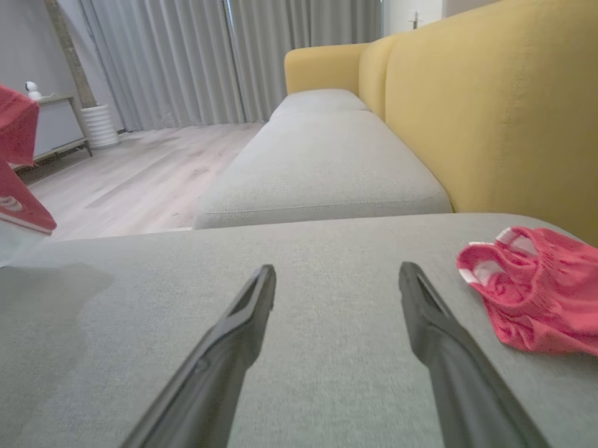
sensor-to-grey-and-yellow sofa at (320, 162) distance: 29.1 inches
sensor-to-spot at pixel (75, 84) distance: 123.1 inches
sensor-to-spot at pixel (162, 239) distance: 18.1 inches
